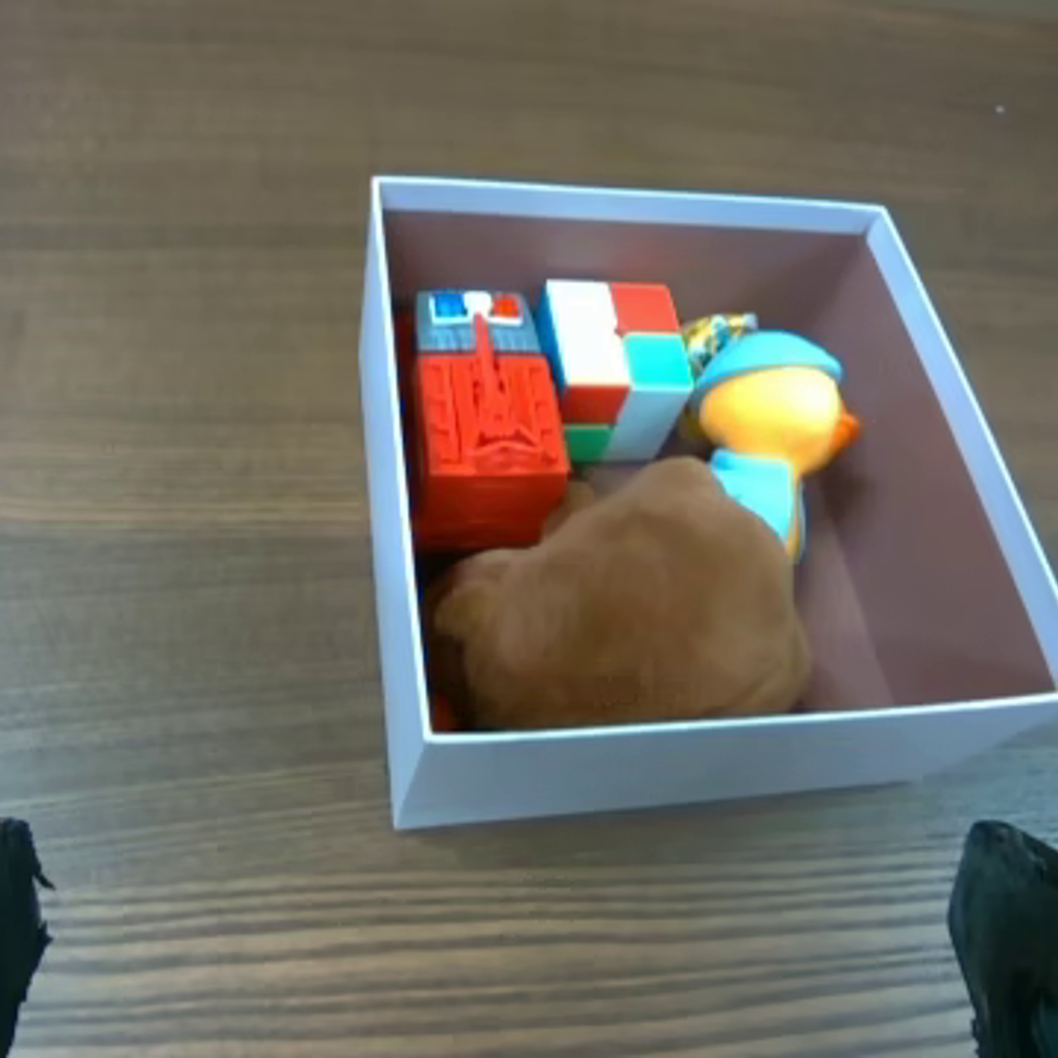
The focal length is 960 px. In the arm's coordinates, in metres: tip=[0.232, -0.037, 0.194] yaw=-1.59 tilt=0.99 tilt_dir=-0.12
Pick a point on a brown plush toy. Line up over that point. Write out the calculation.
Brown plush toy: pixel (612, 627)
Spot straight below the gripper: (374, 1008)
Error right in the picture ≈ 0.052 m
Error up in the picture ≈ 0.089 m
Picture right, in the arm's axes = (cos(yaw), sin(yaw)) = (cos(-1.59), sin(-1.59)) = (-0.019, -1.000)
Picture up, in the arm's axes = (-sin(yaw), cos(yaw)) = (1.000, -0.019)
Move = error right * picture right + error up * picture up = 0.052 * (-0.019, -1.000) + 0.089 * (1.000, -0.019) = (0.088, -0.054) m
New position = tip + move = (0.232, -0.037) + (0.088, -0.054) = (0.320, -0.091) m
Distance to move = sqrt(0.088^2 + (-0.054)^2) = 0.103 m
Lined up before the move (within 0.02 m)? 0.103 >= 0.02, so no
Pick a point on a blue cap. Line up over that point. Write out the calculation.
Blue cap: pixel (765, 351)
Spot straight below the gripper: (374, 1008)
Error right in the picture ≈ 0.117 m
Error up in the picture ≈ 0.206 m
Picture right, in the arm's axes = (cos(yaw), sin(yaw)) = (cos(-1.59), sin(-1.59)) = (-0.019, -1.000)
Picture up, in the arm's axes = (-sin(yaw), cos(yaw)) = (1.000, -0.019)
Move = error right * picture right + error up * picture up = 0.117 * (-0.019, -1.000) + 0.206 * (1.000, -0.019) = (0.204, -0.121) m
New position = tip + move = (0.232, -0.037) + (0.204, -0.121) = (0.436, -0.158) m
Distance to move = sqrt(0.204^2 + (-0.121)^2) = 0.237 m
Lined up before the move (within 0.02 m)? 0.237 >= 0.02, so no
